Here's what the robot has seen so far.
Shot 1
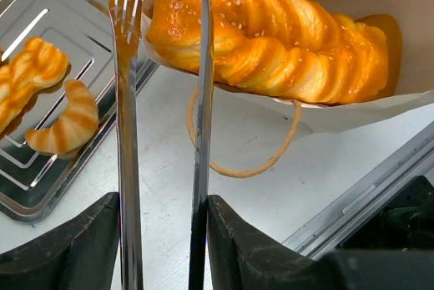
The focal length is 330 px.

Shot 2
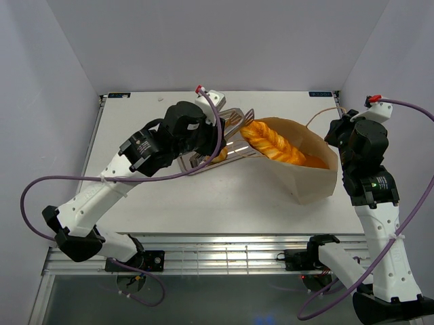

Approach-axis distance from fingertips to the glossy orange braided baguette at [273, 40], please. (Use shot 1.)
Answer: 146 mm
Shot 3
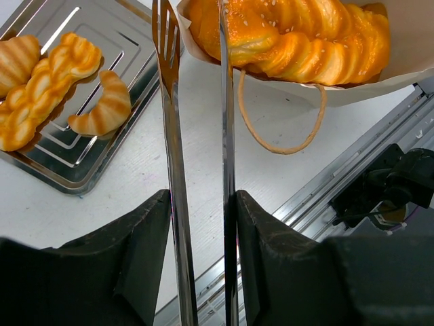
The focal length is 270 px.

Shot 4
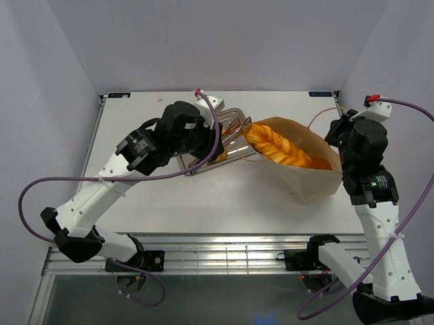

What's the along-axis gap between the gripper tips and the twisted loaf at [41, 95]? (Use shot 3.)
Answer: 264 mm
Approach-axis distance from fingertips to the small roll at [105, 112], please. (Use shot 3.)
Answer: 246 mm
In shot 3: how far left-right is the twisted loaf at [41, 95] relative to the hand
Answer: 266 mm left
